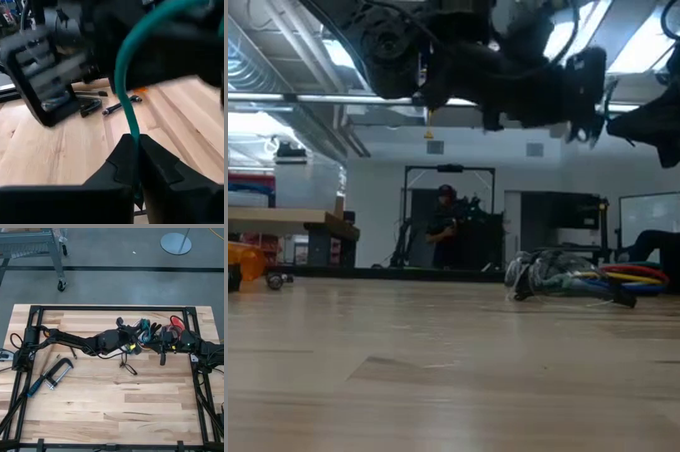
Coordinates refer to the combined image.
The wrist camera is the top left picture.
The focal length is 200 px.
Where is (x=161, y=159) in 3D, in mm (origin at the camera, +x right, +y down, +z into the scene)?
(18, 17, 74)

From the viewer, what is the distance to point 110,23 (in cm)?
11.6

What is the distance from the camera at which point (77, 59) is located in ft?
0.423

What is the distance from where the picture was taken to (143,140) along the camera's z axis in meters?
0.092

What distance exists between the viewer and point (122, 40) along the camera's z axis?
0.394 ft

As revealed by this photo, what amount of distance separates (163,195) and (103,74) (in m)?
0.094

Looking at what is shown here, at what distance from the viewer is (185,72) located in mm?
115

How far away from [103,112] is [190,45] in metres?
0.396

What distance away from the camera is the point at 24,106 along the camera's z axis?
2.041 feet

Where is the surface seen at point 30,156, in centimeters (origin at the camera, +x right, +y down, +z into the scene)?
(-16.4, 8.9, 40.5)

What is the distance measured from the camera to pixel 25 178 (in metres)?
0.354

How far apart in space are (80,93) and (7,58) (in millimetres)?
510

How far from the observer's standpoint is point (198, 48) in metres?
0.103

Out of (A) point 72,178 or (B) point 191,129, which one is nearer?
(A) point 72,178

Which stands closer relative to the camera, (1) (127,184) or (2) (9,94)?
(1) (127,184)

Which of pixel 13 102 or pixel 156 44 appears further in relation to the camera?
pixel 13 102

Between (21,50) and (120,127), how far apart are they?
0.347 meters
